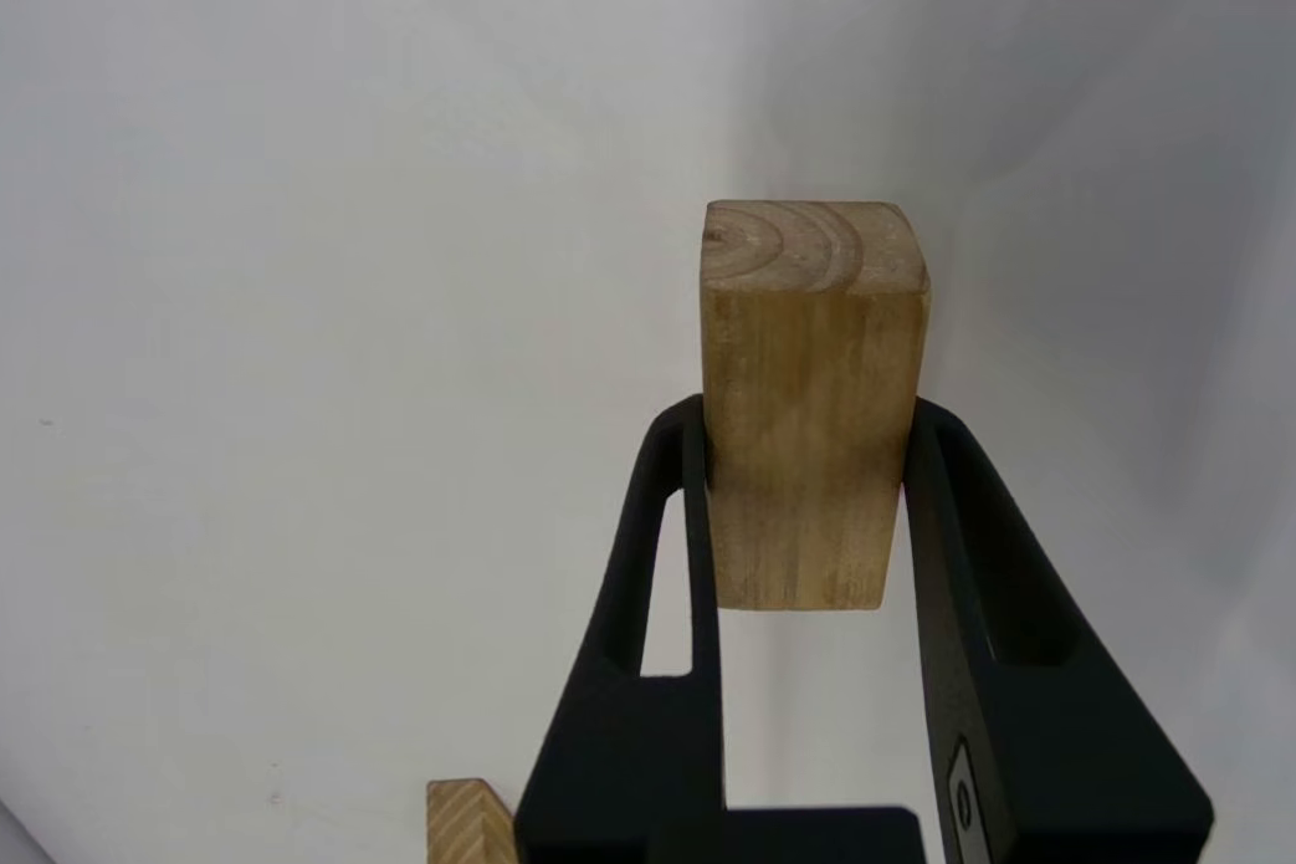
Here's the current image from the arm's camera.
The physical width of the arched block seen at <809, 323> comes out to 2.9 cm.
Physically, the arched block seen at <809, 323> is about 6.3 cm in length.
Seen from the camera, the arched block seen at <809, 323> lies at a depth of 10.2 cm.
The depth of the small triangular block seen at <470, 829> is 27.5 cm.
